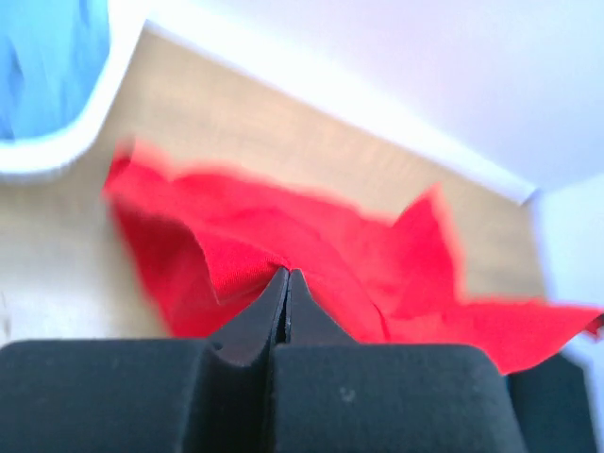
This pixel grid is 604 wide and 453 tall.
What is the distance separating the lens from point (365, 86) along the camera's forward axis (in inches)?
25.75

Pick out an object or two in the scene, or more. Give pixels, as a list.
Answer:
- cloth [283, 236]

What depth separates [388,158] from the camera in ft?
2.278

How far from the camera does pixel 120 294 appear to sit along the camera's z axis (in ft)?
1.287

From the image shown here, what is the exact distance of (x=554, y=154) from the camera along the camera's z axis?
2.568 feet

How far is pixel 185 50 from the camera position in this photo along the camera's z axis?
544 millimetres

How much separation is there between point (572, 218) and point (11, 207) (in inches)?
41.16

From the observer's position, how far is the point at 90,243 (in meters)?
0.395

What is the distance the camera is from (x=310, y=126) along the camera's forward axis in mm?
619

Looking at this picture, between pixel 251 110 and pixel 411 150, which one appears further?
pixel 411 150

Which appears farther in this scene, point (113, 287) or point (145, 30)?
point (145, 30)

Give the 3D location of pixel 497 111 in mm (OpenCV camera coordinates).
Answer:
(362, -223, 686)

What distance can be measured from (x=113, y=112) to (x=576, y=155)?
88.0 cm

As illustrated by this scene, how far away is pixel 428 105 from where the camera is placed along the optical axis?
2.241 ft

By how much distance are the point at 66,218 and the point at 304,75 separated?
0.438 meters

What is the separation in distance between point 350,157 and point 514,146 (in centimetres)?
38.7

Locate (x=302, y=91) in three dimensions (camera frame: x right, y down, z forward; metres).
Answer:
(-0.004, -0.243, 0.639)

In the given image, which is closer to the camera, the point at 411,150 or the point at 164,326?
the point at 164,326
